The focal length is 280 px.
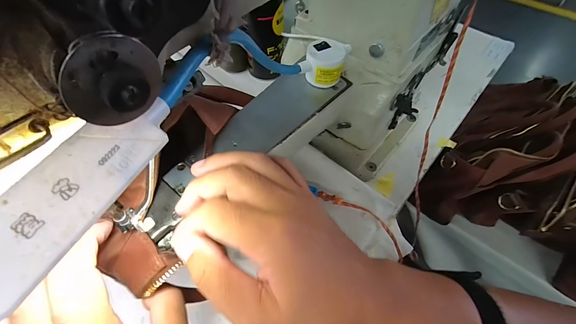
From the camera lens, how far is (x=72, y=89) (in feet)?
0.241

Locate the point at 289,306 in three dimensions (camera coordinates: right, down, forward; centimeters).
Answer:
(0.1, 7.2, 13.9)

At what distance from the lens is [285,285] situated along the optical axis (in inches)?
5.50

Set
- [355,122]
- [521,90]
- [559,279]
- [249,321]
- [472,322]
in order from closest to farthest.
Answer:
[249,321], [472,322], [355,122], [559,279], [521,90]

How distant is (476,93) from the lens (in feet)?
1.635

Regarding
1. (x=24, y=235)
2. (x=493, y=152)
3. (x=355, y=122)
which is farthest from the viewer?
(x=493, y=152)

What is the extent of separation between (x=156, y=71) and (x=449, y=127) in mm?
476

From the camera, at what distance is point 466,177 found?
44.9 centimetres

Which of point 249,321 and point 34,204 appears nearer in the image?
point 34,204

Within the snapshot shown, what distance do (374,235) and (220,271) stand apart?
0.249m

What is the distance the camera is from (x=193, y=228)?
6.29 inches

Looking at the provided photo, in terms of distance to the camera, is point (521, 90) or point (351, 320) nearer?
point (351, 320)

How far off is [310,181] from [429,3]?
230 millimetres

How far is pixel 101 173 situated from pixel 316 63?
0.212 m

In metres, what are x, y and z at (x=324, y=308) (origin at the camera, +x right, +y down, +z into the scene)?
(0.019, 0.077, 0.145)

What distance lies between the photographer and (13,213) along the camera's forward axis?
0.249 feet

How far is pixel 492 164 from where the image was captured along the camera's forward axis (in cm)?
41.2

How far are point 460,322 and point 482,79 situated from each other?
488 mm

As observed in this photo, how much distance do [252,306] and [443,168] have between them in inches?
17.23

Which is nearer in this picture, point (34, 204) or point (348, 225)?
point (34, 204)

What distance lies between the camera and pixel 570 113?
1.489 feet

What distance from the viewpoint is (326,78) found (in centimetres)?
26.7

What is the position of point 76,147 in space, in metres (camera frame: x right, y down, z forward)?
(-0.068, -0.005, 0.089)
